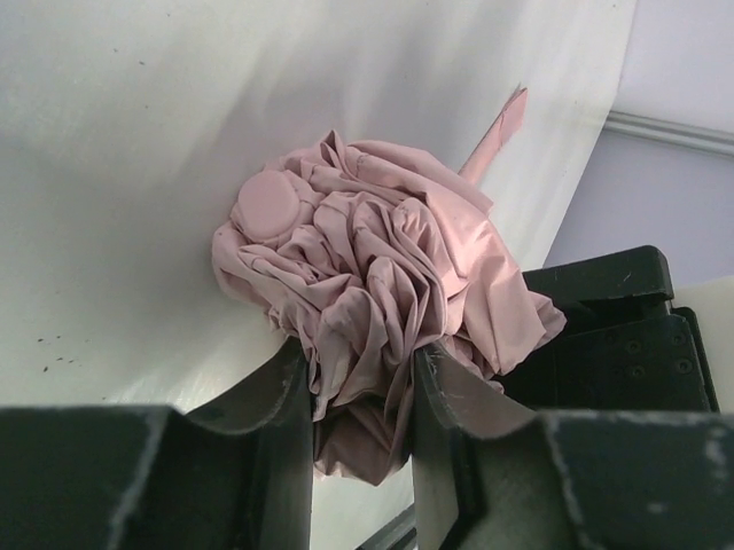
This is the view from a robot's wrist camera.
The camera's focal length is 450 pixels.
Given pixel [301, 109] and pixel [658, 371], return the one farther from the camera. Answer in JSON.
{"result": "pixel [658, 371]"}

Pixel [258, 408] — depth, in cm? Answer in JSON.
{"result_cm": 7.8}

So how far away from us is pixel [267, 227] in this picture, in cm? Answer in JSON.
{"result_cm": 11.7}

How far is pixel [258, 408] from pixel [658, 371], in cm? Answer in JSON.
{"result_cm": 14.3}

depth from camera for pixel [411, 277]
[cm] Answer in JSON.
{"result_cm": 11.8}

i need the depth for pixel [321, 350]
[cm] Answer in JSON.
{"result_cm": 11.0}

Where along the depth axis is pixel [302, 338], counting from the camera, in cm? Answer in JSON.
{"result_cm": 11.4}

